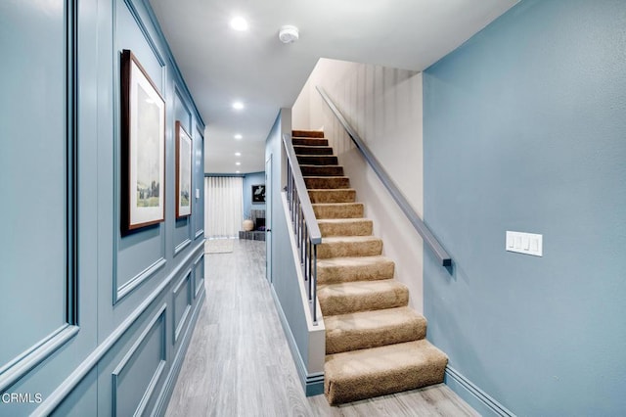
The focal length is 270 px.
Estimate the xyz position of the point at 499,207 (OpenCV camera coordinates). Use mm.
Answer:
(1112, -9, 1638)

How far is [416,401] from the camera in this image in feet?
6.13

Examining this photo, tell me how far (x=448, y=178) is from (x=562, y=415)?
142 centimetres

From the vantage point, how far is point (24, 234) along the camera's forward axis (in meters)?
0.66

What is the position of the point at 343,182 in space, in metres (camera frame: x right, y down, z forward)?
(0.43, -0.37, 3.87)

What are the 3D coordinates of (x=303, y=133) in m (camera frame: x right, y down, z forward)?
(-0.17, -1.35, 4.96)

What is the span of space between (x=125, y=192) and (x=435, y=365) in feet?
7.37

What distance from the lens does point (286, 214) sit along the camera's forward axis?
283 centimetres

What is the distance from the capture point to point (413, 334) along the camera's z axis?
2238 millimetres

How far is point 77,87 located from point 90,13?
0.30 meters

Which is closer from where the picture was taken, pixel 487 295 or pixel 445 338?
pixel 487 295

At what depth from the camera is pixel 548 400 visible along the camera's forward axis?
1.39 metres

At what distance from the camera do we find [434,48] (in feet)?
6.34

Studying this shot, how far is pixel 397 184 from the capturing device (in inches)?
104

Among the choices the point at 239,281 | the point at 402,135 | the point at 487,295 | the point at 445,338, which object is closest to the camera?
the point at 487,295

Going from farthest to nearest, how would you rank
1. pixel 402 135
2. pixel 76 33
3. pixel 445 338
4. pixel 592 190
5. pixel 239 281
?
pixel 239 281 > pixel 402 135 > pixel 445 338 > pixel 592 190 > pixel 76 33

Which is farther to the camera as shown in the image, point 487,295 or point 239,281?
point 239,281

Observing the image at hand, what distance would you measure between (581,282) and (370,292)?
1.42m

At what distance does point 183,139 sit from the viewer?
2.33 metres

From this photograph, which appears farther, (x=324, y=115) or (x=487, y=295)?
(x=324, y=115)

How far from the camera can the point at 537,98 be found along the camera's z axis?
4.72 ft

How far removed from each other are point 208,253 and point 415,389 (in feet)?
21.1

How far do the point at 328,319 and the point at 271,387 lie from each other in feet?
2.08
